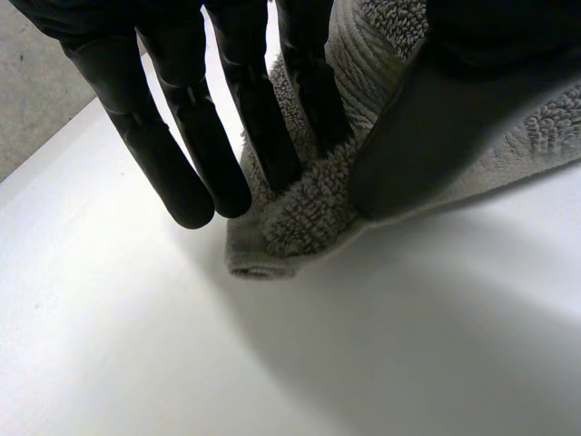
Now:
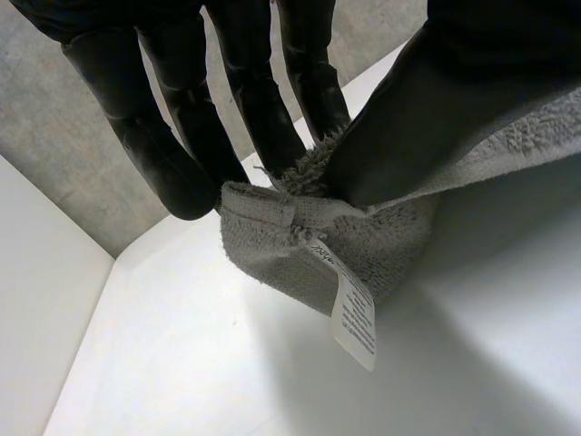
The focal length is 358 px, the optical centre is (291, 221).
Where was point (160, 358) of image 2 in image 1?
out of view
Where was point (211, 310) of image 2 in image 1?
[11, 301]
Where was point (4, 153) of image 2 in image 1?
out of view
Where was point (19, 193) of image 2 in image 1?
out of view
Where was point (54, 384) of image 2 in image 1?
out of view
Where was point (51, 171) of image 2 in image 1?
out of view
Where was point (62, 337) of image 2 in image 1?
out of view
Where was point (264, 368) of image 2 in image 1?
[68, 343]
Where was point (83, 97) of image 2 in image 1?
out of view
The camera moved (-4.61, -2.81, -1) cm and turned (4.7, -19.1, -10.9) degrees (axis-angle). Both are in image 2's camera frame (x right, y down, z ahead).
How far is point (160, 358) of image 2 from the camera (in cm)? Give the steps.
Match in image 1: out of view, so can't triangulate
Depth by eye ≈ 30.2 cm
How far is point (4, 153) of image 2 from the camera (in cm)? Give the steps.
Match in image 1: out of view, so can't triangulate
Depth by eye ≈ 58.0 cm
